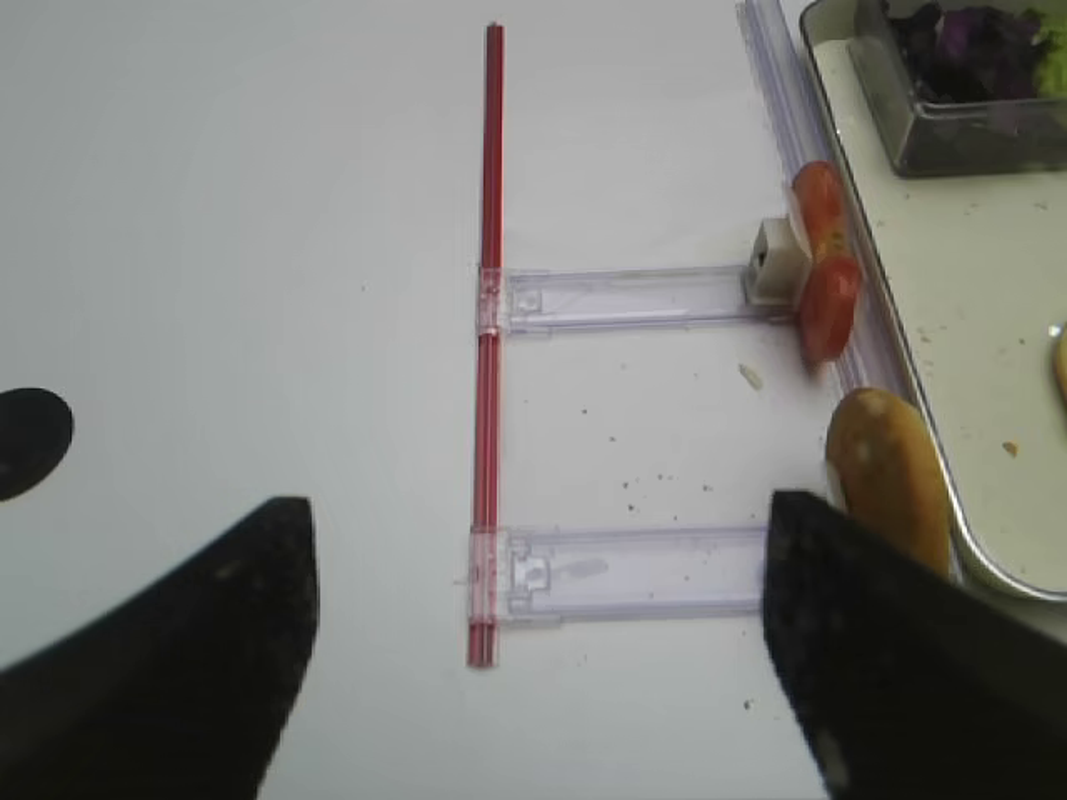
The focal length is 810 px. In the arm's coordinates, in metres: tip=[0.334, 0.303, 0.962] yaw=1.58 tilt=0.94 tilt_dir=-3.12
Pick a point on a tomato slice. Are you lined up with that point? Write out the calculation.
Tomato slice: at (831, 290)
Spot straight below the gripper: (545, 750)
Gap right in the picture ≈ 0.122 m
Gap up in the picture ≈ 0.165 m
Picture right, in the arm's axes = (cos(yaw), sin(yaw)) = (cos(1.58), sin(1.58)) = (-0.009, 1.000)
Picture up, in the arm's axes = (-sin(yaw), cos(yaw)) = (-1.000, -0.009)
Move = gap right × picture right + gap up × picture up = 0.122 × (-0.009, 1.000) + 0.165 × (-1.000, -0.009) = (-0.166, 0.121) m
Target = tip + move = (0.334, 0.303) + (-0.166, 0.121) = (0.168, 0.424) m
Distance to move = √((-0.166)² + 0.121²) = 0.205 m
Lined up (within 0.02 m)? 0.205 ≥ 0.02, so no
